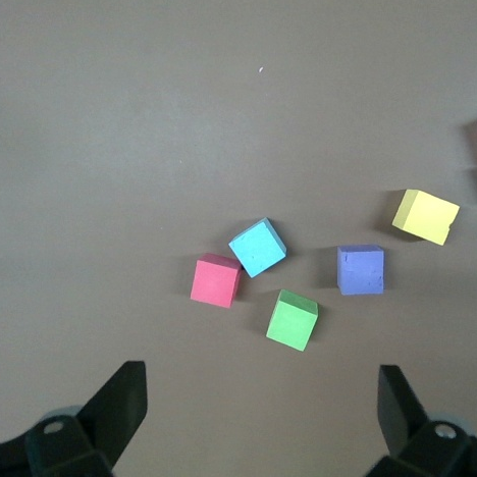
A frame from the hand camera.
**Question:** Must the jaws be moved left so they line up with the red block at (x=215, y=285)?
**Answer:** Yes

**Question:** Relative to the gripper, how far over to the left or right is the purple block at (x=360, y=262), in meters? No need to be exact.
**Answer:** Right 0.11 meters

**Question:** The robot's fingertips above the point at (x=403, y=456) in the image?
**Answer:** Yes

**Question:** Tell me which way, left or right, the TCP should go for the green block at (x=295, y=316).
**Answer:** Right

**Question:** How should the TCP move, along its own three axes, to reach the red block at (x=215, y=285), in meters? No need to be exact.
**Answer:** Left 0.09 meters / down 0.04 meters / forward 0.40 meters

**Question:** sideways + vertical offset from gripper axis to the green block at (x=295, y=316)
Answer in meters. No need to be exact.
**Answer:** Right 0.02 meters / down 0.09 meters

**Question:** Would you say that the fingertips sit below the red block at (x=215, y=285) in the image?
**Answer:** Yes

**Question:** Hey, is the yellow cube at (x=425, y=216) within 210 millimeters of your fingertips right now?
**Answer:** No

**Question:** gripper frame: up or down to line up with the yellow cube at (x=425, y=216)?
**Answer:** Up

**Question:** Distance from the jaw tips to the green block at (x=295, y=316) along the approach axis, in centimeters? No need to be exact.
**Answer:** Roughly 40 centimeters

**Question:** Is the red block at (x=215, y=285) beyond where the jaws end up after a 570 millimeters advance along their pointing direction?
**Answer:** No

